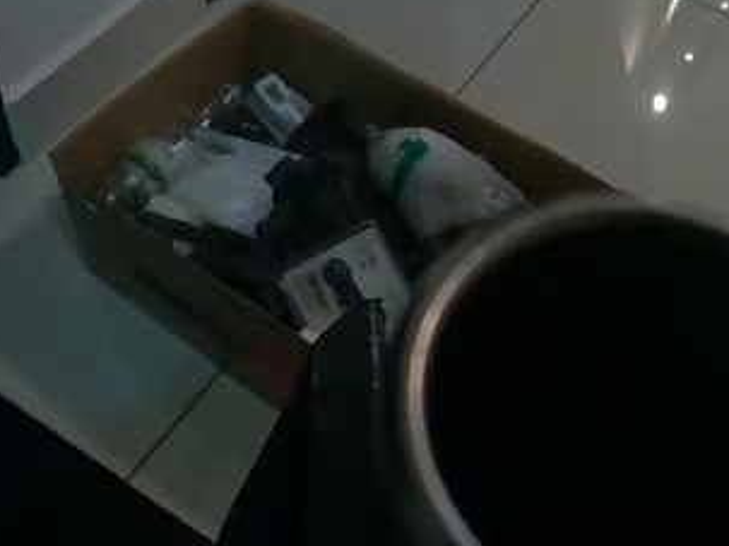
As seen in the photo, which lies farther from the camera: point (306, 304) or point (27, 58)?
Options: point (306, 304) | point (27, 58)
point (27, 58)
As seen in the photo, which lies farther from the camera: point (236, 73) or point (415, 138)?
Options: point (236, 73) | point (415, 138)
point (236, 73)
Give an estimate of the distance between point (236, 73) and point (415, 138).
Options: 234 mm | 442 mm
234 mm
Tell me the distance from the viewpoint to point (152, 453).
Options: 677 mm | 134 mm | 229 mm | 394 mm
677 mm
